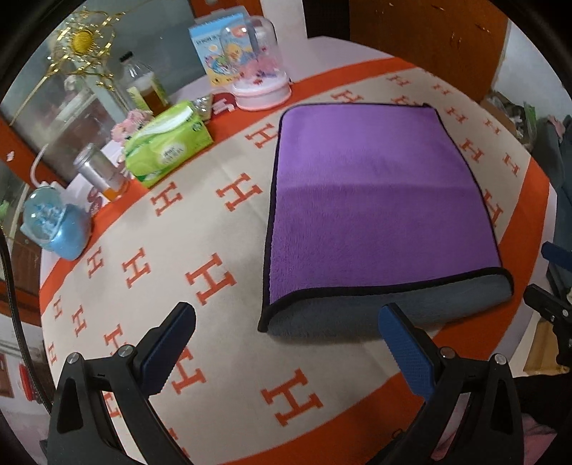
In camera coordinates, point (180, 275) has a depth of 23.2 centimeters.
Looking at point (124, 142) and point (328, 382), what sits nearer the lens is point (328, 382).
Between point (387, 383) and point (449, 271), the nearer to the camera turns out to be point (387, 383).
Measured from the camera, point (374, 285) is 19.3 centimeters away.
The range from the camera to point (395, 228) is 21.2 centimeters.
